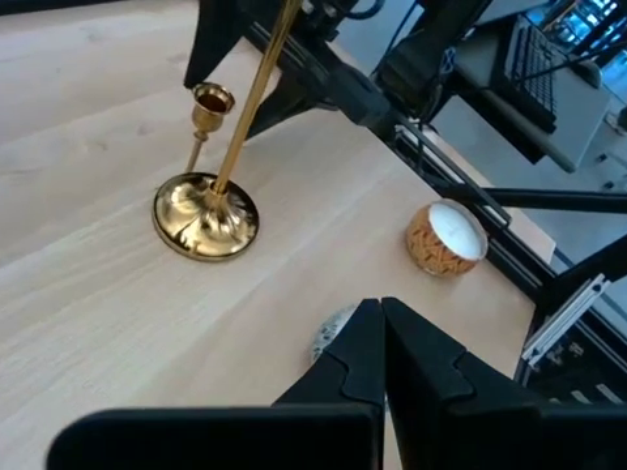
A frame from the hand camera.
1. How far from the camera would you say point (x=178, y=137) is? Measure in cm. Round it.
about 50 cm
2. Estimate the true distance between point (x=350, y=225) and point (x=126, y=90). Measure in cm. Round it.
about 34 cm
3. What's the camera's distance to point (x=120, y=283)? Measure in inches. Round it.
about 9 in
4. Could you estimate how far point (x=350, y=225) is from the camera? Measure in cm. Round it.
about 33 cm
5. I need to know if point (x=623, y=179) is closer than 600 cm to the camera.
yes
